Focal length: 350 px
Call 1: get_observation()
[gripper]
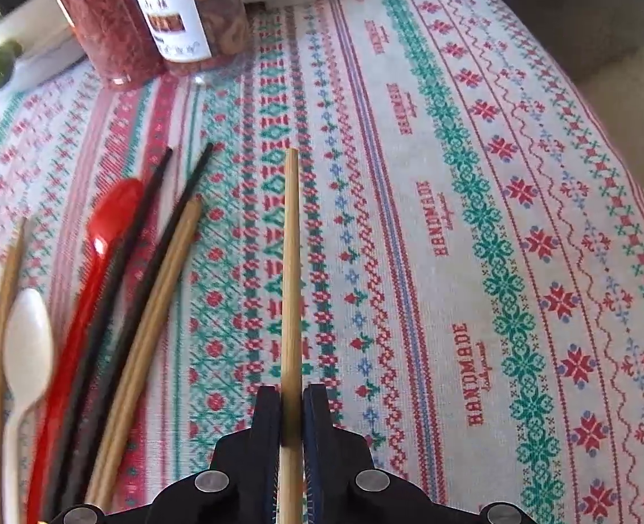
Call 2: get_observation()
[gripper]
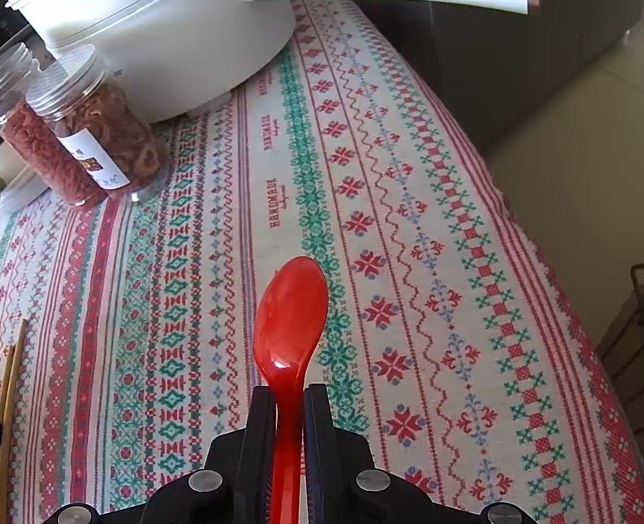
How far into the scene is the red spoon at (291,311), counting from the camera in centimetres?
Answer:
About 11.9 cm
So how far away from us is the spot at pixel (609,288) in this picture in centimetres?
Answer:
About 50.5 cm
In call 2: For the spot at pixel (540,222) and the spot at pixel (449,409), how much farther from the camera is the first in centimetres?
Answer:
About 40.9 cm
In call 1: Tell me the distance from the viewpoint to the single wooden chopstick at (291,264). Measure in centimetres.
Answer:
About 15.2 cm
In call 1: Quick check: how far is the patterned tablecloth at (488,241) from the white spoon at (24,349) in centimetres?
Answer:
About 22.0 cm
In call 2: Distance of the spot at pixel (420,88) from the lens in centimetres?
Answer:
About 29.5 cm
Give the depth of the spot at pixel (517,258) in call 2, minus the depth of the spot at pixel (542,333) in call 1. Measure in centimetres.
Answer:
4.6 cm
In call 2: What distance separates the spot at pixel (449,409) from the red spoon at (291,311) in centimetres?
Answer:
About 9.7 cm
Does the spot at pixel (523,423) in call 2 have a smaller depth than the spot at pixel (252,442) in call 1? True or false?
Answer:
False
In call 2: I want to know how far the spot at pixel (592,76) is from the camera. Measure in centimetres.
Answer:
About 73.3 cm
